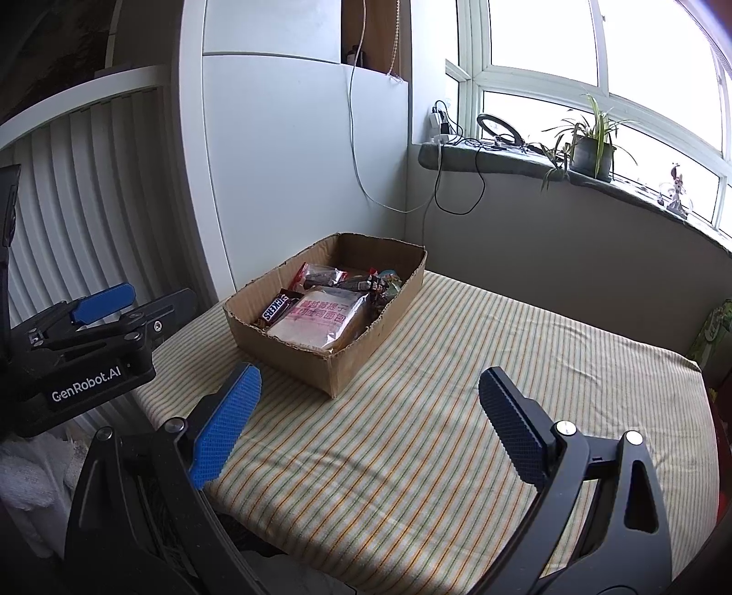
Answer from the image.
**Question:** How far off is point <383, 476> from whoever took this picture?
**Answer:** about 19.8 cm

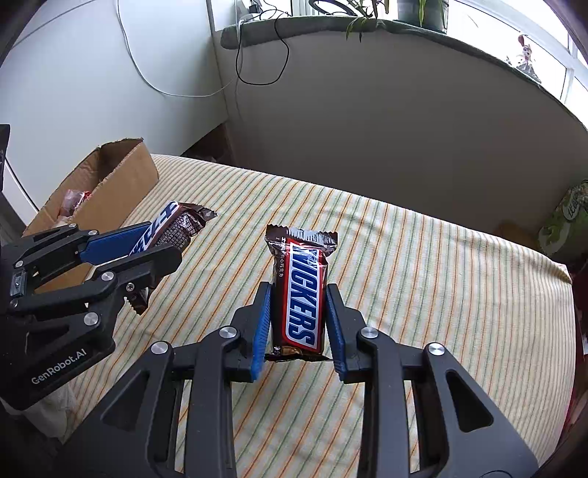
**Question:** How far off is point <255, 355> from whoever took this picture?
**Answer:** about 7.0 cm

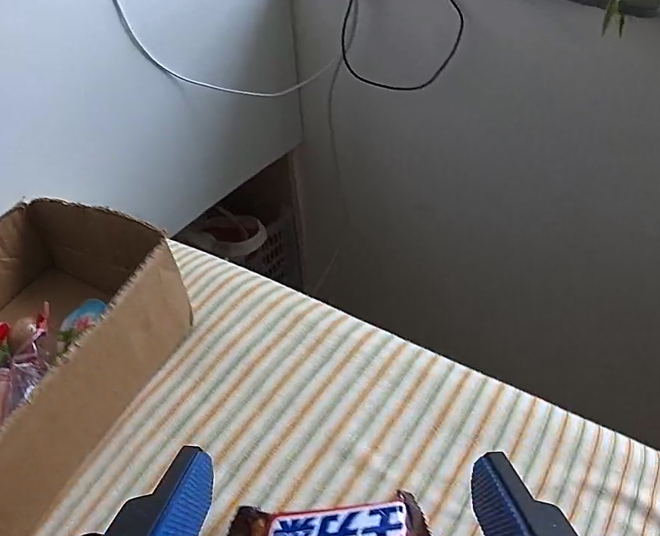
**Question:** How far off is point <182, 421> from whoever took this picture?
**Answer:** about 21.0 cm

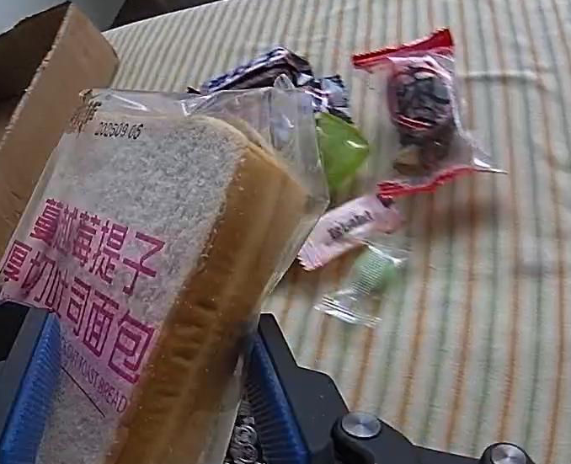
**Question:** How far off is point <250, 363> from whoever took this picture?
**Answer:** about 11.4 cm

